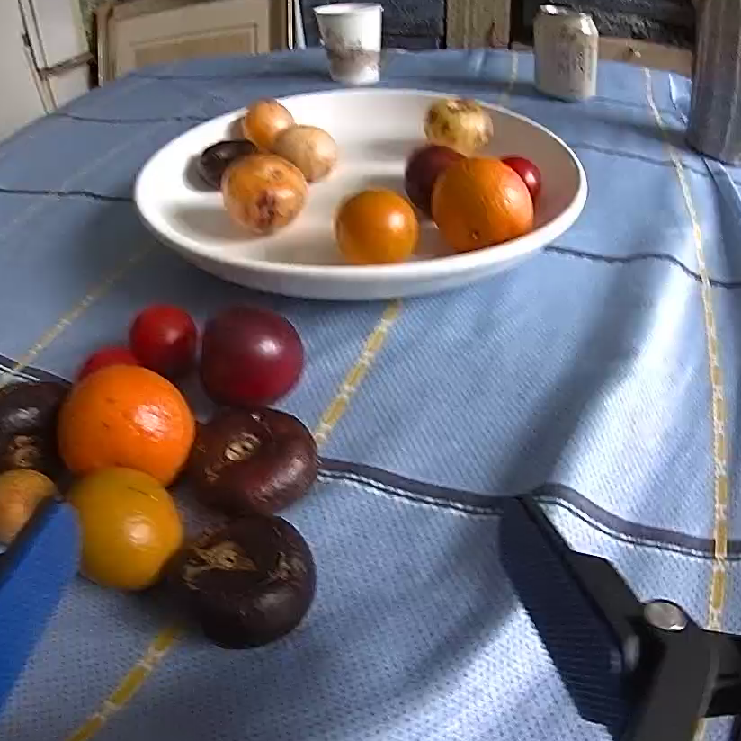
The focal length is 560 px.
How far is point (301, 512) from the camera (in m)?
0.172
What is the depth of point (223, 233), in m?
0.297
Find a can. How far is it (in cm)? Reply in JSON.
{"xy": [565, 38], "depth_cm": 41.0}
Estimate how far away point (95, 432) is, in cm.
16.4
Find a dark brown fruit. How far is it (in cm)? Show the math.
Pixel: (254, 459)
Opposite edges: (189, 461), (318, 464)
Apparent size = √((318 - 189)² + (464 - 461)²) = 129 px
Actual size ≈ 4.1 cm
Depth = focal length · actual size / apparent size = 560 · 4.1 / 129 = 17.8 cm
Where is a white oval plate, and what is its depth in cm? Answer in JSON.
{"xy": [375, 127], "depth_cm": 38.4}
